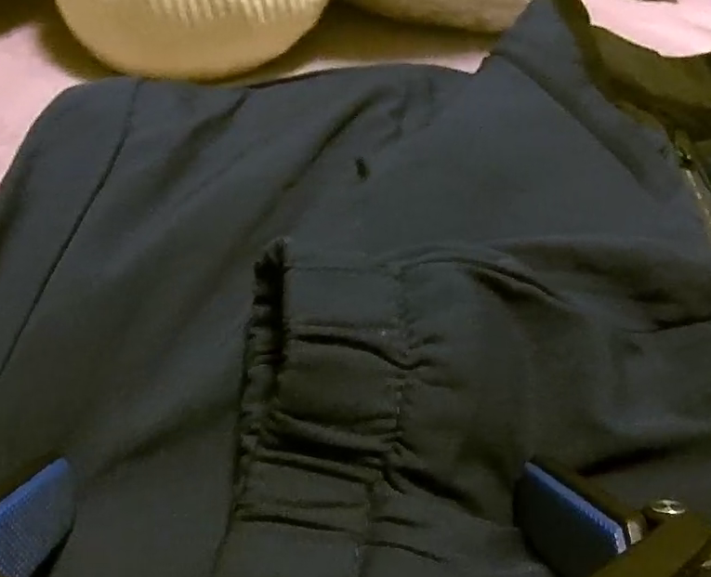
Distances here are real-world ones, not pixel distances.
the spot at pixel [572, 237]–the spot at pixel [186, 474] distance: 11.8cm.
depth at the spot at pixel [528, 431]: 14.6cm.
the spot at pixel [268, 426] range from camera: 13.5cm.
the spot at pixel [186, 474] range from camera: 12.9cm.
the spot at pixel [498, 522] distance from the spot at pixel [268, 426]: 5.1cm.
